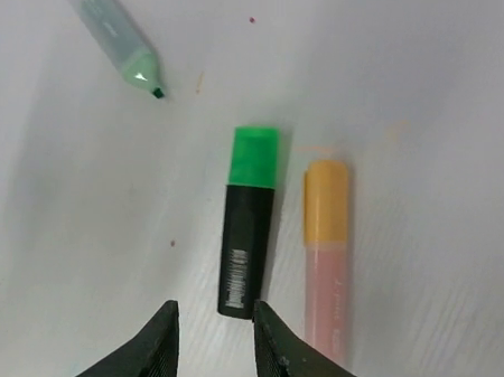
Suppose a haze effect is added that grows stronger toward the bottom of the picture; which of the pale green pen at <112, 28> or the translucent orange-pink highlighter pen at <326, 187> looks hazier? Answer: the translucent orange-pink highlighter pen
Suppose a toss meant for the translucent orange-pink highlighter pen at <326, 187> hit the pale green pen at <112, 28> instead. Did it go wide to the left or right of the target, as seen by the camera? Answer: left
A person faces the camera. To push the pale green pen at <112, 28> toward the translucent orange-pink highlighter pen at <326, 187>, which way should they slide it, their left or right? Answer: left
